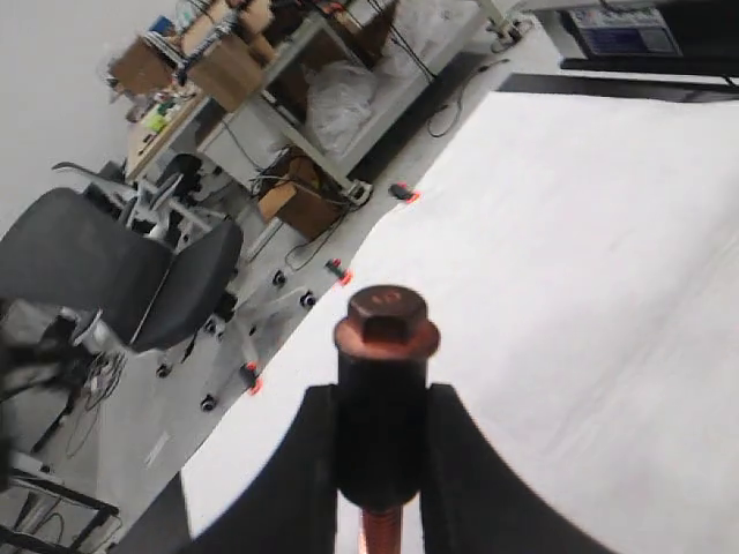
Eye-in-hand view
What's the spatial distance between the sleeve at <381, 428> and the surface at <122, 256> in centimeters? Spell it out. Two hundred fifty-two centimetres.
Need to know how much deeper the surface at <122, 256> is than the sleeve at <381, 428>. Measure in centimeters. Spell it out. Two hundred twenty-nine centimetres.
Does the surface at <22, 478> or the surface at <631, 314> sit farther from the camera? The surface at <22, 478>.
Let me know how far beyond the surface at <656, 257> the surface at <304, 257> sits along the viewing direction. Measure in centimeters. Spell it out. Two hundred twenty-six centimetres.
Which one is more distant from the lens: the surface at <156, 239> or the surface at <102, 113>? The surface at <102, 113>.
